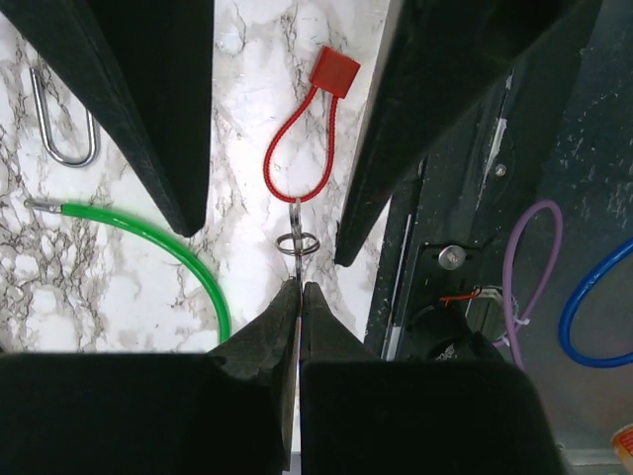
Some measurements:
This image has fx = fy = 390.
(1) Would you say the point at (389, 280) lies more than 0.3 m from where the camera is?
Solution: yes
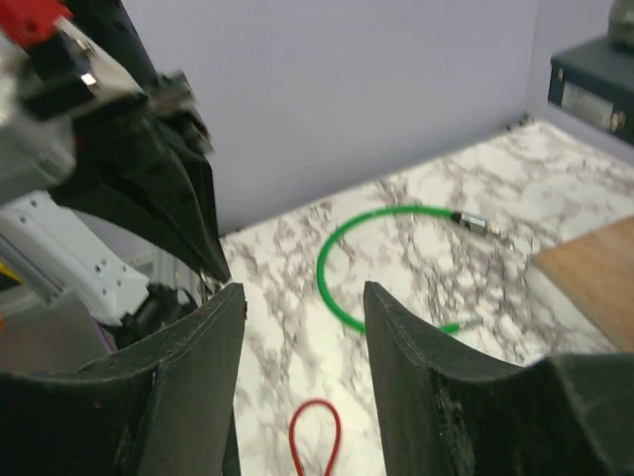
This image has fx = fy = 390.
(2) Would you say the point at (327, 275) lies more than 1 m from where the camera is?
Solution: no
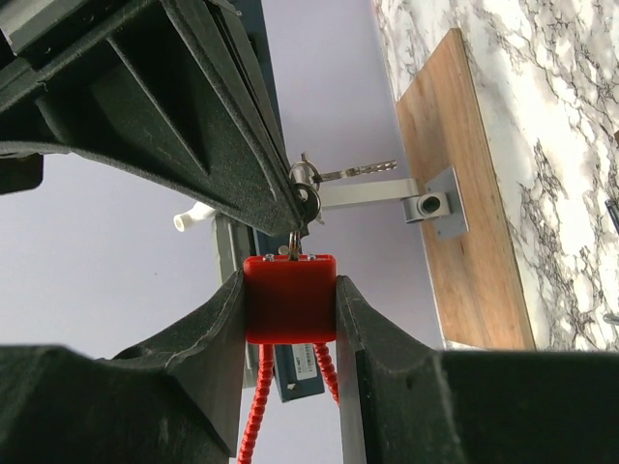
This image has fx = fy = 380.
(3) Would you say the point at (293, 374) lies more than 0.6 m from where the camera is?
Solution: no
